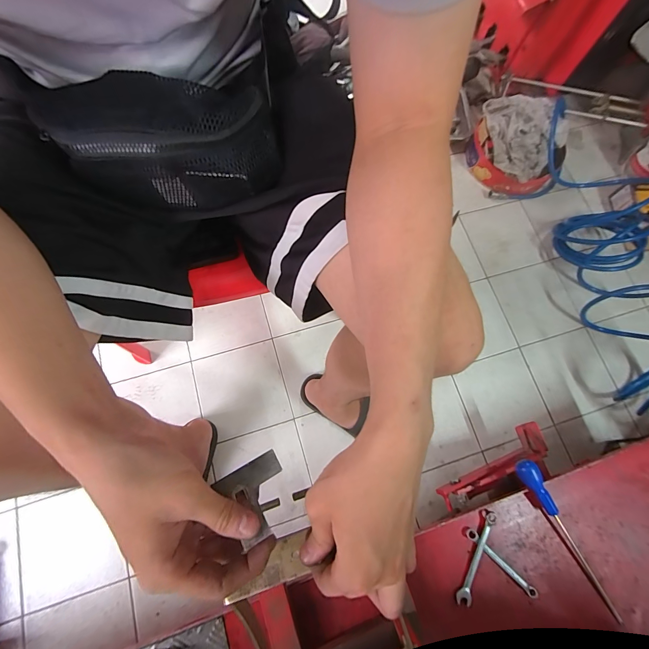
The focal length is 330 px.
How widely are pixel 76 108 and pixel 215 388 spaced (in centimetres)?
59.7

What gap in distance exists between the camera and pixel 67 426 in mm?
203

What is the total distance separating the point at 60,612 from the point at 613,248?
153.8 cm

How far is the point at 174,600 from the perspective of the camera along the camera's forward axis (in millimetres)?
636

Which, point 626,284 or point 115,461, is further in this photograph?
point 626,284

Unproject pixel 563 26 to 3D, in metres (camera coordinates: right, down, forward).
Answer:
(0.608, -0.757, 0.827)

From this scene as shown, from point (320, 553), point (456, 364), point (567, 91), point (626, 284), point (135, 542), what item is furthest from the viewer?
point (567, 91)

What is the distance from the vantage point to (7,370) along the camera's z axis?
209 mm

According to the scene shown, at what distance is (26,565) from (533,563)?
3.057ft

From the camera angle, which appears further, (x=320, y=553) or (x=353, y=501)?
(x=320, y=553)

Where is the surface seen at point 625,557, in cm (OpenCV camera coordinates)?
(49.1, 38.0, 53.1)

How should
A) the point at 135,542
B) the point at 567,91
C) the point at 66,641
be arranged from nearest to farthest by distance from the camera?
the point at 135,542 → the point at 66,641 → the point at 567,91

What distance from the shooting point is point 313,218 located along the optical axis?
30.9cm

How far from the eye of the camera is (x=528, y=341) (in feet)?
2.698

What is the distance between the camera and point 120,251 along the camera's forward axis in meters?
0.335

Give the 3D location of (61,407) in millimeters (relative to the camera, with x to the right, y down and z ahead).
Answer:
(-168, 53, 208)

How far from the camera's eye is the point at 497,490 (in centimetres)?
70.0

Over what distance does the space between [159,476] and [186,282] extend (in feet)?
0.852

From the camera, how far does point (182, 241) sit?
0.407 meters

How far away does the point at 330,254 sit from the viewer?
0.311 metres

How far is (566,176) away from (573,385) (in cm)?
61.3

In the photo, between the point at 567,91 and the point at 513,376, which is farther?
the point at 567,91

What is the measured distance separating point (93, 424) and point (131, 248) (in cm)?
20.4
